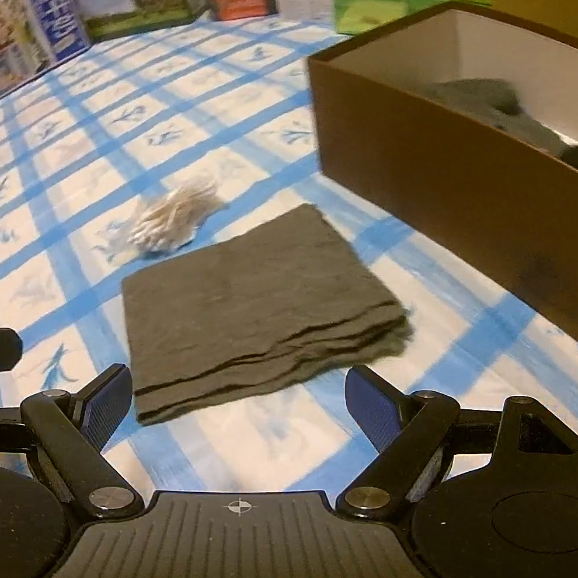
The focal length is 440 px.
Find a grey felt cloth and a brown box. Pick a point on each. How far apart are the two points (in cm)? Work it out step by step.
Grey felt cloth: pixel (264, 310), depth ≈ 30.1 cm
Brown box: pixel (575, 236), depth ≈ 19.8 cm
Difference in the image plane ≈ 18.4 cm
Depth difference = 30.1 − 19.8 = 10.3 cm
Distance = √(difference in the image plane² + depth difference²) = √(18.4² + 10.3²) = 21.1 cm
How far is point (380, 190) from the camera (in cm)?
33.9
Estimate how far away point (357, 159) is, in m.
0.341
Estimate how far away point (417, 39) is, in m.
0.378
